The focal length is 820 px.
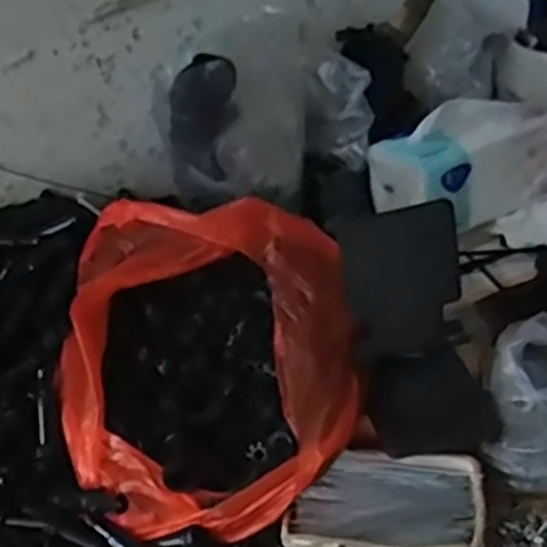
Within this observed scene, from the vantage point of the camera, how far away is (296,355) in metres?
0.58

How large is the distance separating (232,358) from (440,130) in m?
0.29

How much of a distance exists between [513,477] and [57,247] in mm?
418

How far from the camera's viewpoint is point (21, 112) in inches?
30.50

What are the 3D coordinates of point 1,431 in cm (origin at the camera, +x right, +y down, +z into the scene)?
(-19.5, 11.2, 56.3)

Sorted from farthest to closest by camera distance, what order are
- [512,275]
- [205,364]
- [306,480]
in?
[512,275] > [205,364] > [306,480]

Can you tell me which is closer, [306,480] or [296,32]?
[306,480]

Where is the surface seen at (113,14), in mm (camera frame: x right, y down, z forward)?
(-148, -230, 783)

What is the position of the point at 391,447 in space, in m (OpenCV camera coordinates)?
(0.084, 0.125, 0.587)

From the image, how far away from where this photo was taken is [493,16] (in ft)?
2.92

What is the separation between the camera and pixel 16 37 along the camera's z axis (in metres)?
0.74

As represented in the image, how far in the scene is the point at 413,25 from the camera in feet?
2.85

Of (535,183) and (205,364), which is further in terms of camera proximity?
(535,183)

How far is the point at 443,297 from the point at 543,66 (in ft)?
1.03

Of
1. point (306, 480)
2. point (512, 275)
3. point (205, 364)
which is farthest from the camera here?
point (512, 275)

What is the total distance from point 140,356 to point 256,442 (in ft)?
0.38

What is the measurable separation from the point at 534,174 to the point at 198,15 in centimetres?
34.4

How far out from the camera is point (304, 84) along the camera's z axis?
786mm

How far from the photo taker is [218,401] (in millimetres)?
599

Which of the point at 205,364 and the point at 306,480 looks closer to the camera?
the point at 306,480

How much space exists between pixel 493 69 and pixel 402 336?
408 millimetres

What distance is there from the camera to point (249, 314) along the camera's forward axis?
638 millimetres

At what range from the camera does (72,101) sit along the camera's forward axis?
801 mm
